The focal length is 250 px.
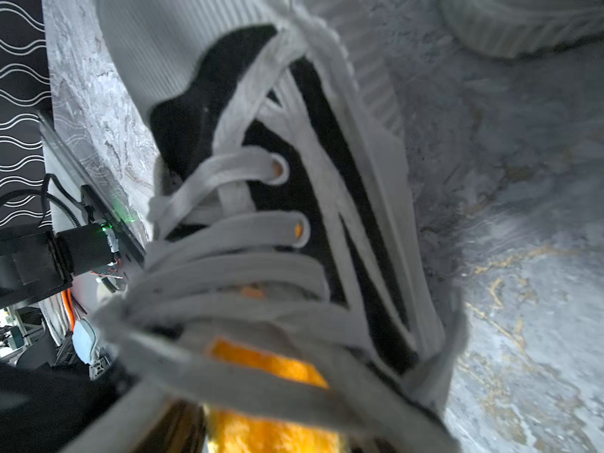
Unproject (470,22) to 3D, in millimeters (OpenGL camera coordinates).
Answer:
(69, 79, -113)

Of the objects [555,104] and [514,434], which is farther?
[514,434]

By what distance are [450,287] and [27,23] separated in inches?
25.13

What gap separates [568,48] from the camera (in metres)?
0.10

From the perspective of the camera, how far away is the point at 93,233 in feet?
1.08

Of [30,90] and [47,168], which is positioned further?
[47,168]

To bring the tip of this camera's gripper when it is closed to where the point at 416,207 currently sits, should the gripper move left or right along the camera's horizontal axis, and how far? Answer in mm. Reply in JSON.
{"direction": "right", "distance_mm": 70}

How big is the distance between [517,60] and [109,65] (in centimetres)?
35.1

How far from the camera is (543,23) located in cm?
10.4

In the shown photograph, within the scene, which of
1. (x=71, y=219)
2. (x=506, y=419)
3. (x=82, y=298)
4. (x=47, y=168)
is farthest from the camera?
(x=82, y=298)

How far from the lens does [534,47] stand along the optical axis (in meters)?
0.11

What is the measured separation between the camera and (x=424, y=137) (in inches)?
5.17

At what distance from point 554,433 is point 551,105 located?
0.469 feet

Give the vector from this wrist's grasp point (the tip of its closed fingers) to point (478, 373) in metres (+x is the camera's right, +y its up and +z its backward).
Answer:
(0.104, -0.025, -0.055)

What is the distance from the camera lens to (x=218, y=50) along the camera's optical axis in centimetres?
6.5

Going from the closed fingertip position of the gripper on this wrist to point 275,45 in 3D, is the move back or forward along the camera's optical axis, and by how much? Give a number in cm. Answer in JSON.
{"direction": "back", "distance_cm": 3.3}

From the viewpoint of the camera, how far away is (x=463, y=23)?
11.4 centimetres

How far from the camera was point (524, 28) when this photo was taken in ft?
0.35

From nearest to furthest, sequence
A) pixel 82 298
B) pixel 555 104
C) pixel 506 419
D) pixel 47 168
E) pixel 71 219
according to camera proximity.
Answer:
pixel 555 104 → pixel 506 419 → pixel 71 219 → pixel 47 168 → pixel 82 298

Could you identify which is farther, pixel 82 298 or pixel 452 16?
pixel 82 298

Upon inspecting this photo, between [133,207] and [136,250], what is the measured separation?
5.9 cm

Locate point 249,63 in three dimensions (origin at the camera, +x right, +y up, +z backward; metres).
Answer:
(-0.014, 0.040, -0.064)

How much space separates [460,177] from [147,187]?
302mm

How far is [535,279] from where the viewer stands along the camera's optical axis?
0.13 m

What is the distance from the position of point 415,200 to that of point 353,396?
0.11 metres

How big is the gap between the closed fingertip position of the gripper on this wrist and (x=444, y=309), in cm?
10.2

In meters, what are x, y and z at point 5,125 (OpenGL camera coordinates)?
(-0.526, 0.166, -0.385)
